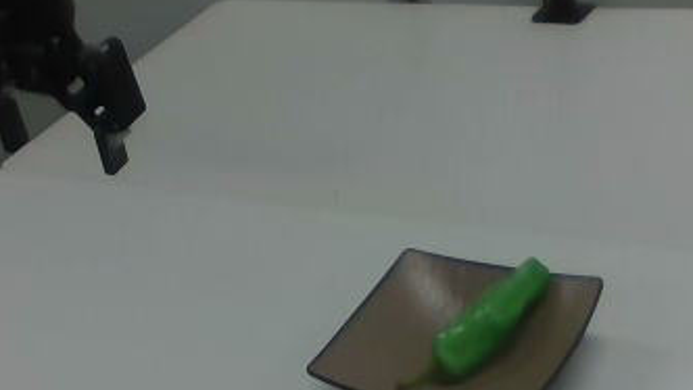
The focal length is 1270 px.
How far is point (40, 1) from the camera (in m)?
0.823
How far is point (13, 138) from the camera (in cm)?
94.7
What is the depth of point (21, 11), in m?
0.820
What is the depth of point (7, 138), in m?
0.941
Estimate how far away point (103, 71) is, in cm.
84.2
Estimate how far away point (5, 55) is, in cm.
87.5
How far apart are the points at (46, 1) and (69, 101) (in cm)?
7.3
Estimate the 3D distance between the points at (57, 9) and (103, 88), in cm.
5.9
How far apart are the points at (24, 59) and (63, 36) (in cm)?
4.1
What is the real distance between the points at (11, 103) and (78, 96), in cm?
9.0
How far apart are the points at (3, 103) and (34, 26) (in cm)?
11.6
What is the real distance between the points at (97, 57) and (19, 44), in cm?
5.1
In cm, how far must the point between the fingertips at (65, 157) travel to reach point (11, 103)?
5.7
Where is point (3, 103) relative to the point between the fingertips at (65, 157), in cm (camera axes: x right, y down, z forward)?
-4.5, -3.9, -0.8
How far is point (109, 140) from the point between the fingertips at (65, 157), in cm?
6.0
